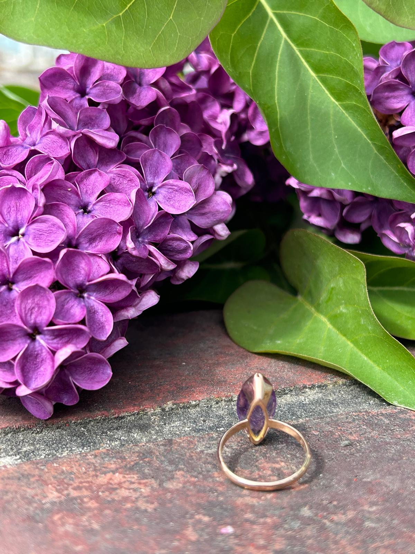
The ring shank is approximately 2 centimetres in width.
The depth of the ring shank is 18 centimetres.
Relative to the camera, the gold ring sits at a depth of 19 centimetres.
To grasp the dark purple flower seen at 87,293, the gripper must open about 2 centimetres.
